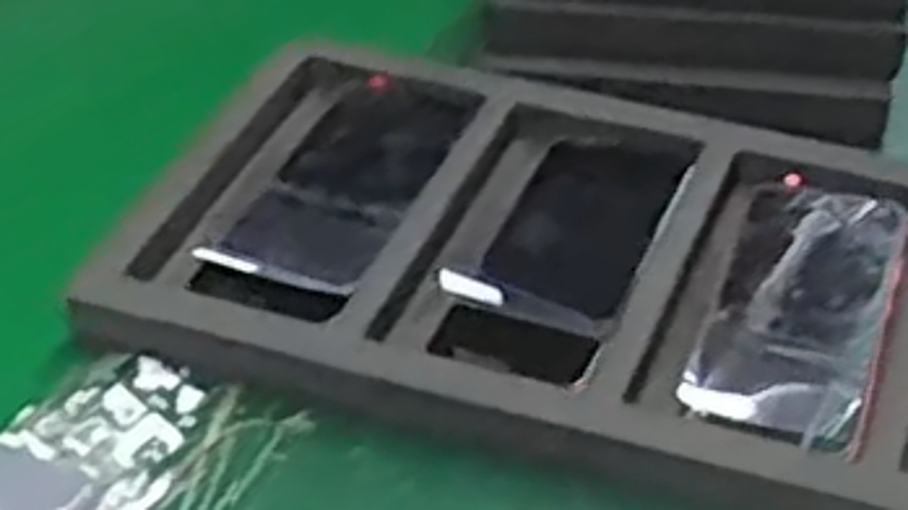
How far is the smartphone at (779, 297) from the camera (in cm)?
68.8
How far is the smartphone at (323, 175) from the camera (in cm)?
74.7
